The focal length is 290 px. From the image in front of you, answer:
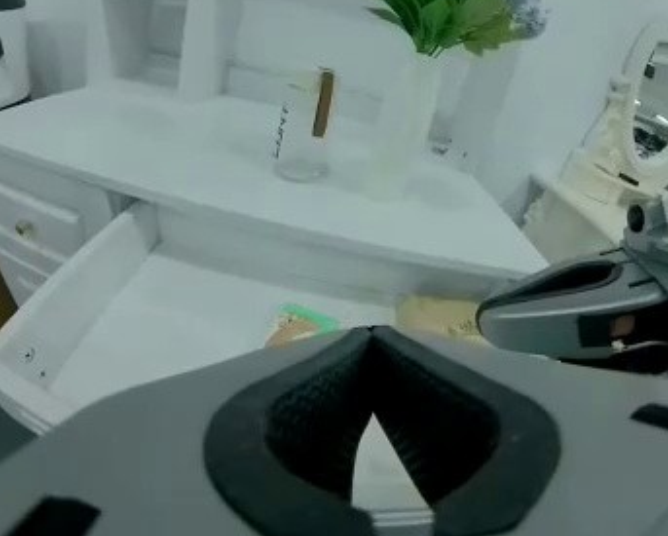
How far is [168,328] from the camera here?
1.095 ft

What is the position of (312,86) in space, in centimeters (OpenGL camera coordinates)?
(-3.0, 21.5, -30.8)

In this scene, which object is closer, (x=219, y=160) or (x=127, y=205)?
(x=127, y=205)

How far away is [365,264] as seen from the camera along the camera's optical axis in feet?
1.383

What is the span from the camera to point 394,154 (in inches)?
14.18

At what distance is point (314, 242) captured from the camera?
334 mm

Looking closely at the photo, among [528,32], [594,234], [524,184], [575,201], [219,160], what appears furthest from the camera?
[524,184]

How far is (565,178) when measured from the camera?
84.5 centimetres

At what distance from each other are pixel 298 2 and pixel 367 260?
72.4 cm

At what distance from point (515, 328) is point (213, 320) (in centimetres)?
32.3

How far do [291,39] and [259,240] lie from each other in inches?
24.87

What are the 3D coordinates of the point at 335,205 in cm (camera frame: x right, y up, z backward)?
(0.2, 8.0, -37.7)

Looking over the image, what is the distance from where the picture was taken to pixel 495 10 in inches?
8.06

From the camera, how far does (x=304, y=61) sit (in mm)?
688

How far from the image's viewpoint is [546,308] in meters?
0.141

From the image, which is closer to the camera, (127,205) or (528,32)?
(528,32)

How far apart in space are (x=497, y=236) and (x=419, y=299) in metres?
0.158

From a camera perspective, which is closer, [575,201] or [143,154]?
[143,154]

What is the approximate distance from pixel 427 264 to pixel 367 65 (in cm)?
65.3

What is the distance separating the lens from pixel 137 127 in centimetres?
42.3

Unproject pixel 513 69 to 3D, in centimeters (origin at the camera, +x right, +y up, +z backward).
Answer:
(39.6, 41.7, -47.4)

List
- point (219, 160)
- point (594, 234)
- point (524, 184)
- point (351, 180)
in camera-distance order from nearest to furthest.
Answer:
point (219, 160), point (351, 180), point (594, 234), point (524, 184)

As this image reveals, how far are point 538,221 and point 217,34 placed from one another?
1133 millimetres
